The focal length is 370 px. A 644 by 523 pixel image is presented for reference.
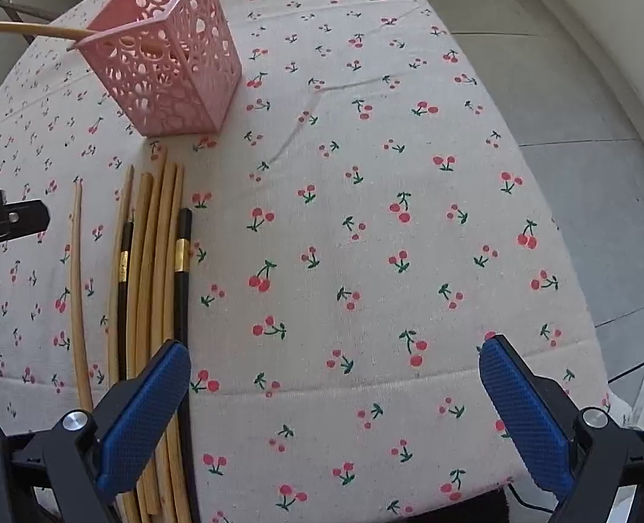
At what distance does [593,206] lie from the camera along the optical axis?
0.459m

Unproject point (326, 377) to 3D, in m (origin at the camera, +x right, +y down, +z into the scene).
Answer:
(0.002, 0.059, 0.180)

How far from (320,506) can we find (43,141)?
385mm

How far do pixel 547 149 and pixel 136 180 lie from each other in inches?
22.74

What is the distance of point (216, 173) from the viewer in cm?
22.9

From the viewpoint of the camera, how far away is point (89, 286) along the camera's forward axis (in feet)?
0.704

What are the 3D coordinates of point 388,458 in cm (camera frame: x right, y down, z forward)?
(3.2, 9.9, 16.3)

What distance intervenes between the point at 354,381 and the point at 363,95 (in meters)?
0.185

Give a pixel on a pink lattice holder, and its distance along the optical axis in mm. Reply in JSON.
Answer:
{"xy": [166, 60], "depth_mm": 173}

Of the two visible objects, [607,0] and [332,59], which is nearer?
[332,59]

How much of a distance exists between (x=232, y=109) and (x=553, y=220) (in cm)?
23.1

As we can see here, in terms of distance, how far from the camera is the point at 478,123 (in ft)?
0.714

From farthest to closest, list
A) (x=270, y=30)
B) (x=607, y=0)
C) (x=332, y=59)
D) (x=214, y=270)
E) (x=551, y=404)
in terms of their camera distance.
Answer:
(x=607, y=0) > (x=270, y=30) > (x=332, y=59) > (x=214, y=270) > (x=551, y=404)

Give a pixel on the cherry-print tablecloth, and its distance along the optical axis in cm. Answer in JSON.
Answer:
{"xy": [372, 206], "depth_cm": 20.8}

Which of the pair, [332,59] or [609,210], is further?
[609,210]

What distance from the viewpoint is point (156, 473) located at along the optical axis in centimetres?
16.8

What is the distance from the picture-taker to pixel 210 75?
0.212m

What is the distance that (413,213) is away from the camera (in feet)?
0.668

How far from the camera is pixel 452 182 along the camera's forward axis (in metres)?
0.207
